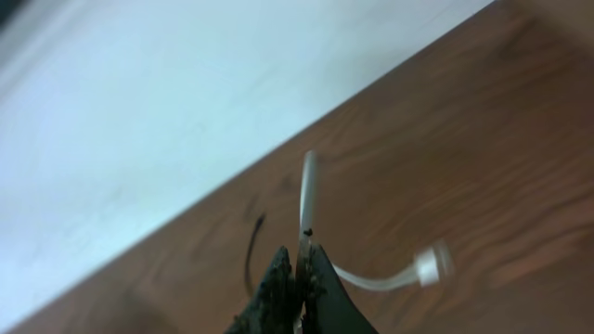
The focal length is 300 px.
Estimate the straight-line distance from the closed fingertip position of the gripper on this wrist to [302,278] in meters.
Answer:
0.02

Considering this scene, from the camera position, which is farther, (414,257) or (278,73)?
(278,73)

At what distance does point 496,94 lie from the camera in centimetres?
42.6

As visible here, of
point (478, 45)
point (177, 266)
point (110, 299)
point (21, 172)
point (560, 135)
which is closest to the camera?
point (560, 135)

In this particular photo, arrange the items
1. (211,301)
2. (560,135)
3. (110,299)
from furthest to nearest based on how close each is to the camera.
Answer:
(110,299)
(211,301)
(560,135)

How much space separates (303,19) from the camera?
38.6 centimetres

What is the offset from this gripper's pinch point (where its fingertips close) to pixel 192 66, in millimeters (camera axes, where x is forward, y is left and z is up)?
(289, 130, 162)

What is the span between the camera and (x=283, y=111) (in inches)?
19.94

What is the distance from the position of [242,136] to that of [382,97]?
0.25 metres

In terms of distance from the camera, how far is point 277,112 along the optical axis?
0.50 meters

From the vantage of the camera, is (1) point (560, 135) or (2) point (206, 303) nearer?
(1) point (560, 135)

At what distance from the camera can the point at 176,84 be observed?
396 millimetres

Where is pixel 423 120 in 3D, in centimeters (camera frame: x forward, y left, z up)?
(46.3, -19.9, 7.0)

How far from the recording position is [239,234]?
0.55 m

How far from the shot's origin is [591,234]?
327mm

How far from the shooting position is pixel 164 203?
1.944 feet

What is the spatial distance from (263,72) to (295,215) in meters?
0.23

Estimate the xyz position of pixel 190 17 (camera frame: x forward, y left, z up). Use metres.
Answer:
(0.337, 0.117, 0.167)

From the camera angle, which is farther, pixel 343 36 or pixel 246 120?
pixel 246 120

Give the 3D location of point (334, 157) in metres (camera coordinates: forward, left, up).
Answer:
(0.513, -0.068, 0.014)

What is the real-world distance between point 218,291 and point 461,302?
378mm

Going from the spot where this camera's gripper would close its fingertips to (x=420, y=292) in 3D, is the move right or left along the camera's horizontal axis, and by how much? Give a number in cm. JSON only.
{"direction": "right", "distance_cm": 16.2}

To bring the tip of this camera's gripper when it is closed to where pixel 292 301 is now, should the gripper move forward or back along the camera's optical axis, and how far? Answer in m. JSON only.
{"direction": "back", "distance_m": 0.030}

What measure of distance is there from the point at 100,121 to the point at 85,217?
0.24 metres

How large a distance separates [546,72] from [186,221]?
65.4cm

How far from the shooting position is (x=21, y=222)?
1.630 ft

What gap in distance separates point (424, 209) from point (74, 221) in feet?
1.95
